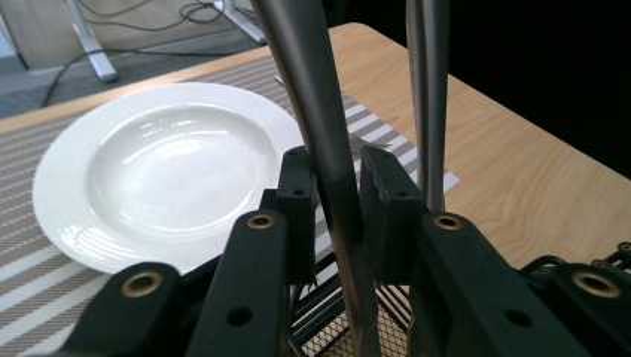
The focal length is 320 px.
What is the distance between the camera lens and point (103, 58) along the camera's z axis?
1465 mm

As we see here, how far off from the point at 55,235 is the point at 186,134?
0.466ft

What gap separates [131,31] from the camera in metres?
1.71

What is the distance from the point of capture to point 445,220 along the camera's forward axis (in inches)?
2.94

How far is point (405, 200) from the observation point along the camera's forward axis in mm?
78

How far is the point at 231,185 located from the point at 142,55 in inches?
64.03

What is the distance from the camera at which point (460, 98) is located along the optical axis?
0.44 m

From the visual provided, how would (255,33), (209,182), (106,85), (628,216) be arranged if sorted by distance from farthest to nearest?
(255,33), (106,85), (628,216), (209,182)

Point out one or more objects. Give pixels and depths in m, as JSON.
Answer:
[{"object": "plate", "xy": [97, 223], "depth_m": 0.227}]

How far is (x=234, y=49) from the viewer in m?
1.71

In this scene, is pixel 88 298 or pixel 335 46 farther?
pixel 335 46

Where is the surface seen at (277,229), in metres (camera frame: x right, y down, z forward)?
(-0.008, 0.011, 0.071)

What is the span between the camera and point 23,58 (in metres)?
1.40

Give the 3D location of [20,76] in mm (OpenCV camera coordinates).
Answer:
(-1251, -433, 1359)

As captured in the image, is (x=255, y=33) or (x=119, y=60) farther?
(x=255, y=33)

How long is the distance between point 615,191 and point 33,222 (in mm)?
560

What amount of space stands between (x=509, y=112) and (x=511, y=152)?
0.283ft

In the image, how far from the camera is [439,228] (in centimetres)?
7.2
